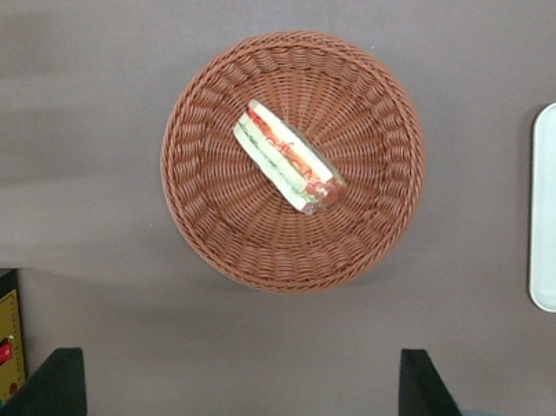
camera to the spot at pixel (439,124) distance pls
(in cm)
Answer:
Looks like 61.4 centimetres.
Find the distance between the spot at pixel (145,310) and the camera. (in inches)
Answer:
It's 25.8 inches away.
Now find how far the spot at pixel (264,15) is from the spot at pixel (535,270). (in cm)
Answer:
44.1 centimetres or so.
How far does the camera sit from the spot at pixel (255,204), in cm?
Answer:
61.8 centimetres, roughly.
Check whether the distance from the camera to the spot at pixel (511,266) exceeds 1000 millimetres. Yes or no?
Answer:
no
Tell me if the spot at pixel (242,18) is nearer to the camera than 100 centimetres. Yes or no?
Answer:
yes
